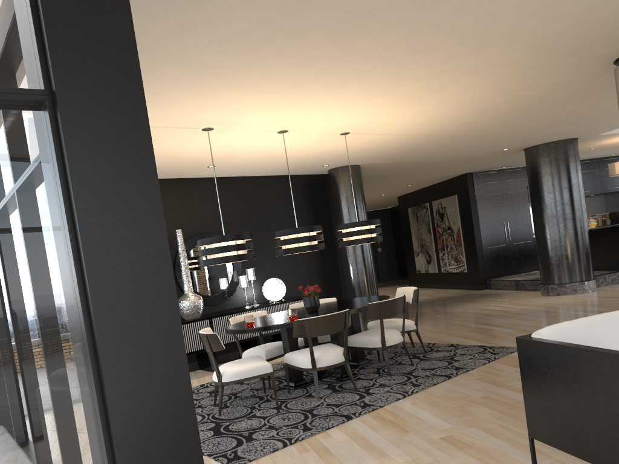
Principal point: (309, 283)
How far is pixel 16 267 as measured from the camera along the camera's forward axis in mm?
1772

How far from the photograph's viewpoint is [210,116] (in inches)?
189

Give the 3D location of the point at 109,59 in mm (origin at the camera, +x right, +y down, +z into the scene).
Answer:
(-699, -781, 1862)

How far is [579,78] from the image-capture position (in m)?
5.36

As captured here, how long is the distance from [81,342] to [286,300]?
6082 mm

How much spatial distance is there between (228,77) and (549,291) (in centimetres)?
787

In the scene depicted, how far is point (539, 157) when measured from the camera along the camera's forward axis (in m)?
9.55

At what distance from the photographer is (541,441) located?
2911 mm

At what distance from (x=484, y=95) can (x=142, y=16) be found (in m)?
3.84

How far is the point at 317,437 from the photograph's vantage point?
4.04 metres

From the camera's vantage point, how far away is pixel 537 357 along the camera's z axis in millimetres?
2842

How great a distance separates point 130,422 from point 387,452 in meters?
2.15

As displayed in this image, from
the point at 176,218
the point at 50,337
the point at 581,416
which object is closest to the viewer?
the point at 50,337

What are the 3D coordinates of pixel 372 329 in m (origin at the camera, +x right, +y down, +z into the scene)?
(0.71, 0.52, 6.01)

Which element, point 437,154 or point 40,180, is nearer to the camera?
point 40,180

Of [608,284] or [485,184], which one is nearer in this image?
[608,284]

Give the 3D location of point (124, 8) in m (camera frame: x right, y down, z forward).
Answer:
(-0.66, -0.98, 1.90)

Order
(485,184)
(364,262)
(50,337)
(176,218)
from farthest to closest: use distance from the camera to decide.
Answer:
(485,184)
(364,262)
(176,218)
(50,337)

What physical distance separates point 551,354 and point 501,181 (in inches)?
419

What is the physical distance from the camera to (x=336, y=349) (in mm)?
5230

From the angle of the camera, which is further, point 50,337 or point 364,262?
point 364,262

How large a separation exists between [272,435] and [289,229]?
2206 mm

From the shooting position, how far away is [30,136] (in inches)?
71.4
